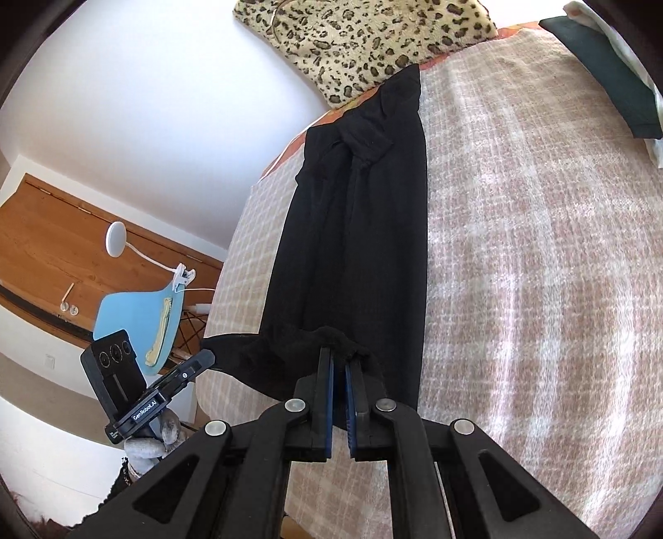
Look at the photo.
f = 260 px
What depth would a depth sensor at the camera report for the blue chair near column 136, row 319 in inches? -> 34.7 in
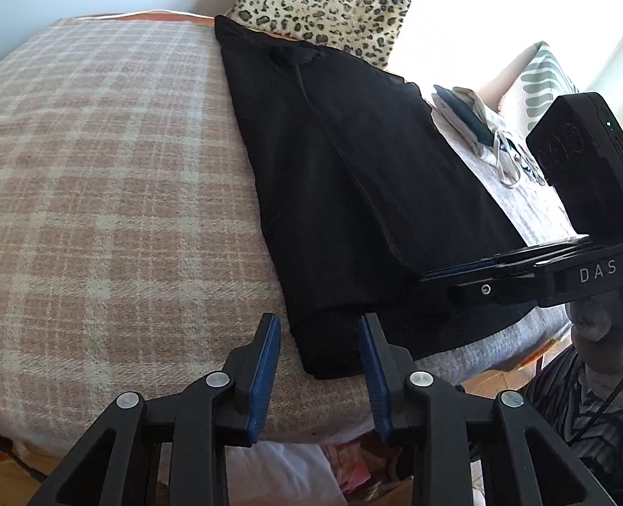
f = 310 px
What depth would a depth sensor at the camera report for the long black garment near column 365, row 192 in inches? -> 9.0 in
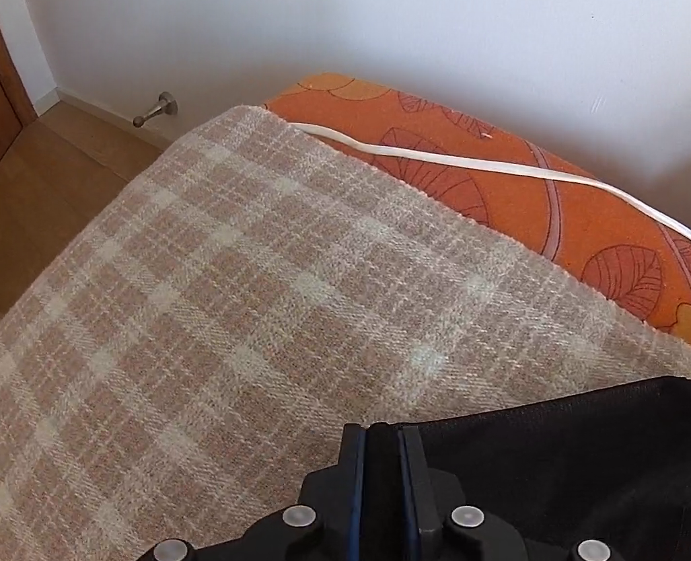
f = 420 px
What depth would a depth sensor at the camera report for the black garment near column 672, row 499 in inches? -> 3.4 in
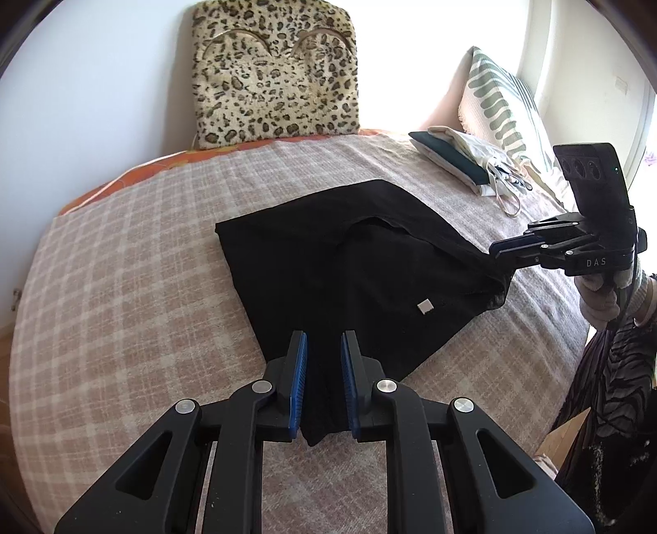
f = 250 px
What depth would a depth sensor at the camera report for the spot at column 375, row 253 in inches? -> 8.7 in
